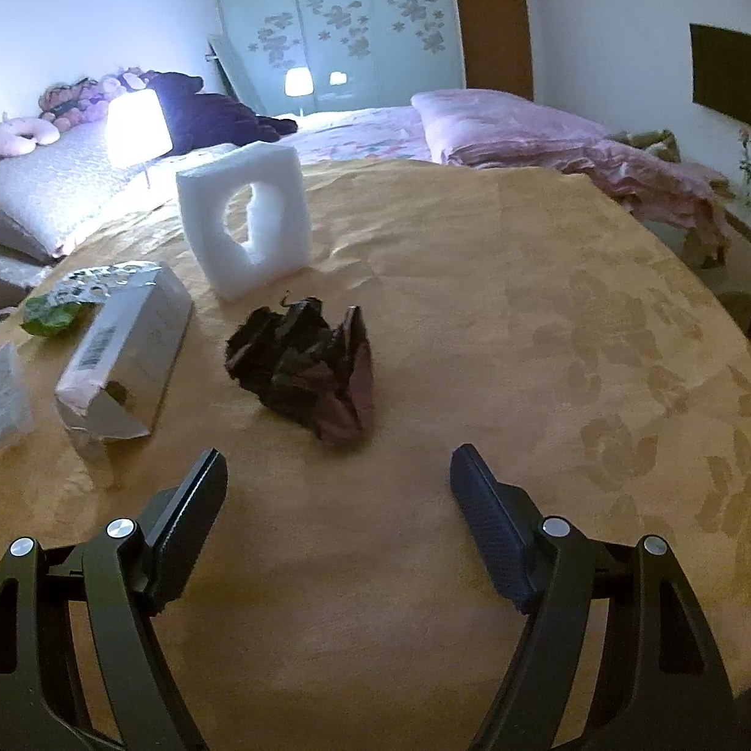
Q1. I'd like to know which is nearer the camera: the torn grey carton at (128, 353) or the dark crumpled wrapper at (304, 362). Tell me briefly.
A1. Should be the dark crumpled wrapper.

Q2. Grasp planning: width of the dark crumpled wrapper at (304, 362)? Use centimetres. Tell me briefly.
A2. 5.8 cm wide.

Q3. Give me the direct distance from the torn grey carton at (128, 353) to the dark crumpled wrapper at (304, 362). Use centimetres. Answer in a sentence.
A3. I get 8.3 cm.

